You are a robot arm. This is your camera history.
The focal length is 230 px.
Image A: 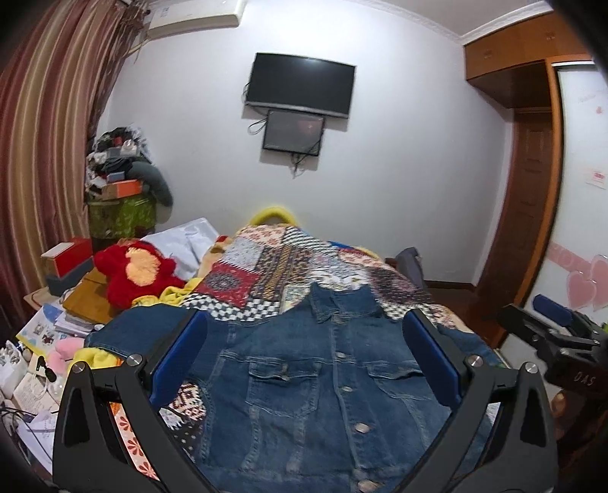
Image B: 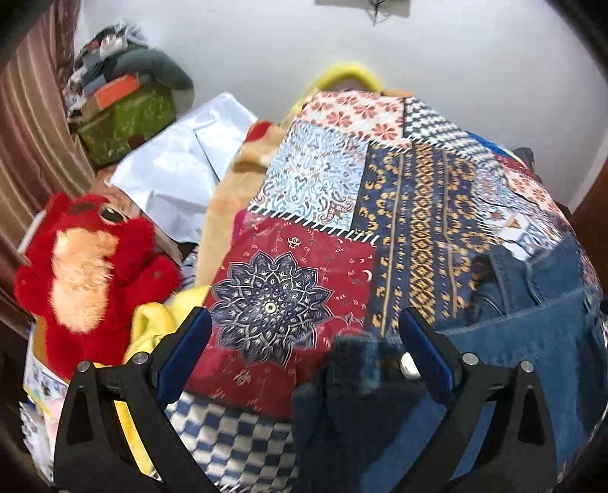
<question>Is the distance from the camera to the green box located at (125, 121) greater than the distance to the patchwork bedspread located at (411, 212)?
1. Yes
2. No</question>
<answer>1.</answer>
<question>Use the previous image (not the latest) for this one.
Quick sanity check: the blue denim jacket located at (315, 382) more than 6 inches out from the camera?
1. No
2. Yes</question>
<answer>2.</answer>
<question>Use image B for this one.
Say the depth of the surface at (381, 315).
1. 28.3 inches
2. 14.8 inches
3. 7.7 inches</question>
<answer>3.</answer>
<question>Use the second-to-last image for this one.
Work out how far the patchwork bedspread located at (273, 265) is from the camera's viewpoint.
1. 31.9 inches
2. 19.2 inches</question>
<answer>1.</answer>
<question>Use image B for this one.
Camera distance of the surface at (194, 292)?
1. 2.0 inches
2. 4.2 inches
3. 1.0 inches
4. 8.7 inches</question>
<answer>4.</answer>
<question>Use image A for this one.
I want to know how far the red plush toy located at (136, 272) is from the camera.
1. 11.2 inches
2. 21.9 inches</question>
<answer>2.</answer>
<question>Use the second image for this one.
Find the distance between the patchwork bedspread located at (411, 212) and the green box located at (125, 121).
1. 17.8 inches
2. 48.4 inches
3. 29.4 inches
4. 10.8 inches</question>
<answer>2.</answer>
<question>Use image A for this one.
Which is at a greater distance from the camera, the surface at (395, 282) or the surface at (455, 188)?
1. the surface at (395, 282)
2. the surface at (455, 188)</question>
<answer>2.</answer>
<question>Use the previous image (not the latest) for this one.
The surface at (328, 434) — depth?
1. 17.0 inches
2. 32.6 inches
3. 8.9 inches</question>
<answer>3.</answer>
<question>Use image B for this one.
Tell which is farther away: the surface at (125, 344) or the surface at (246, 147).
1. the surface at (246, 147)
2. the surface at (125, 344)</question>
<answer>1.</answer>
